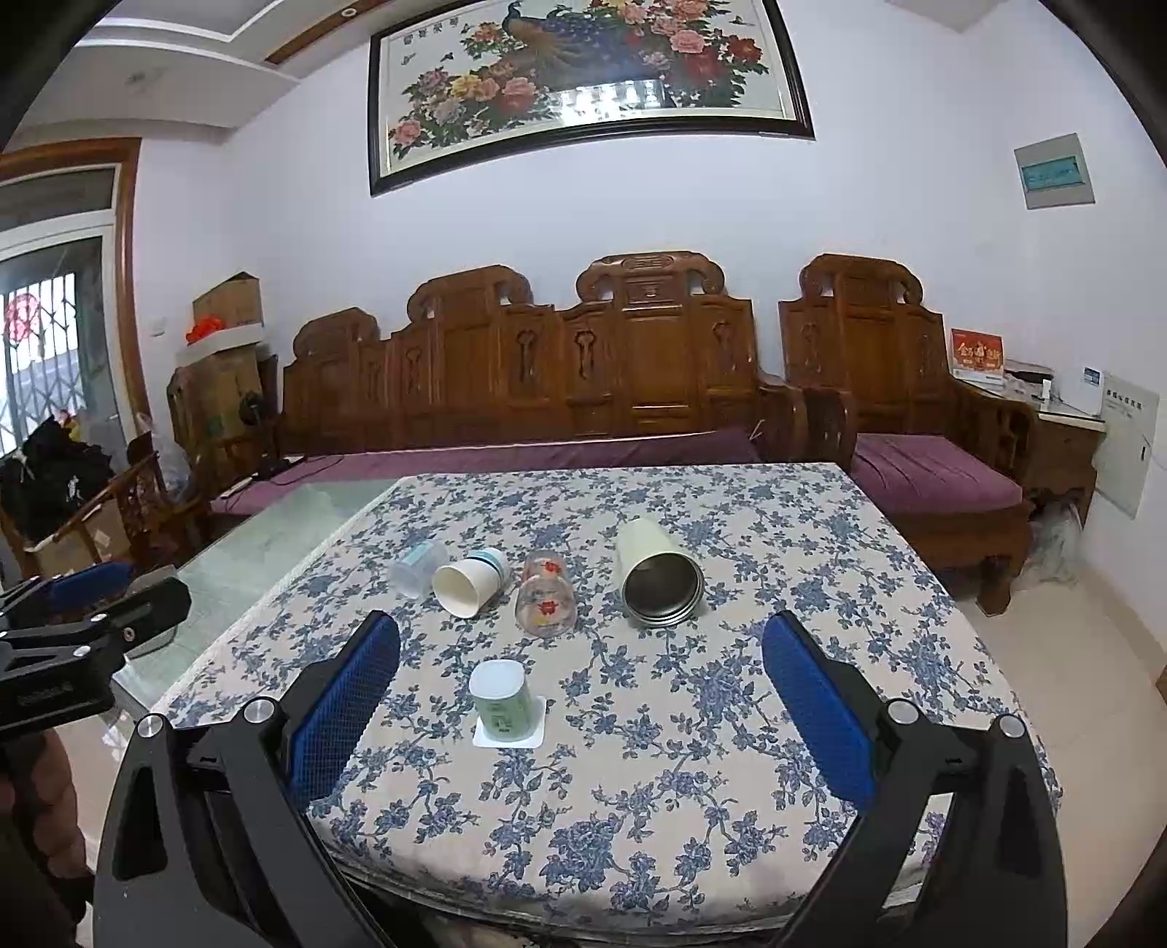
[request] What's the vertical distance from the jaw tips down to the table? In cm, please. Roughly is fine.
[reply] I'd estimate 25 cm.
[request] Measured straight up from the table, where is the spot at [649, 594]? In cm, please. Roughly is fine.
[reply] It's 4 cm up.
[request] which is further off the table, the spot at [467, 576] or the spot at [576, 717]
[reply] The spot at [467, 576] is higher.
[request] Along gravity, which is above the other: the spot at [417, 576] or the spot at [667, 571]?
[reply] It's the spot at [667, 571].
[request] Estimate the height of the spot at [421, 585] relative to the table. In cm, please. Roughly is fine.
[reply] Its height is 2 cm.
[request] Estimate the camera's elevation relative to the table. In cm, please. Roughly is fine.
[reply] It's 33 cm up.
